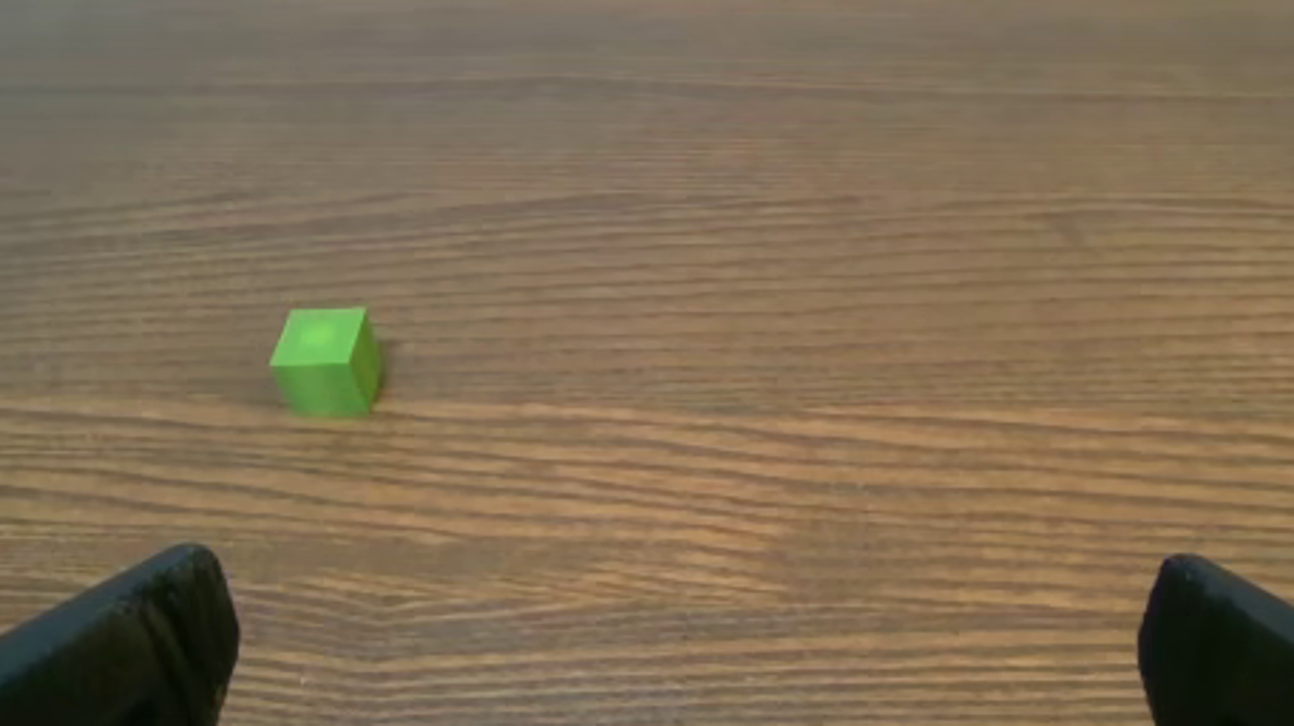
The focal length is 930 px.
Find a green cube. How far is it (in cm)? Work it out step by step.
Location: (324, 355)
Opposite edges: (271, 361), (381, 361)
Apparent span = 381 - 271 = 110 px
True span ~ 3.5 cm
Distance from the camera = focal length * true span / apparent span = 930 * 3.5 / 110 = 29.6 cm
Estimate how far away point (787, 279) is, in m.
0.368
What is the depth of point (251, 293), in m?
0.366
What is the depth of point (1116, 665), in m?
0.249
